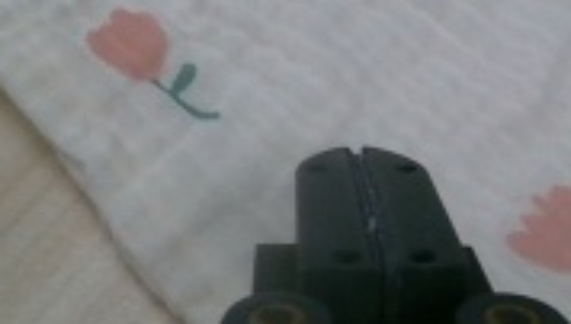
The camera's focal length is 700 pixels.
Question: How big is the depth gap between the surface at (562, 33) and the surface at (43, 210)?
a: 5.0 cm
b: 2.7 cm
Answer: b

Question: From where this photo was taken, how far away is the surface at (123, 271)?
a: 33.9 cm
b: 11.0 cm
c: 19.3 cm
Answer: b

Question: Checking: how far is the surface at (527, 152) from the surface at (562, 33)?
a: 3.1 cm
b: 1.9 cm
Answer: a

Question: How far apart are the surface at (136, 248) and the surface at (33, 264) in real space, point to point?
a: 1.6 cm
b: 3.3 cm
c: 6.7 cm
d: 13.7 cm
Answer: a

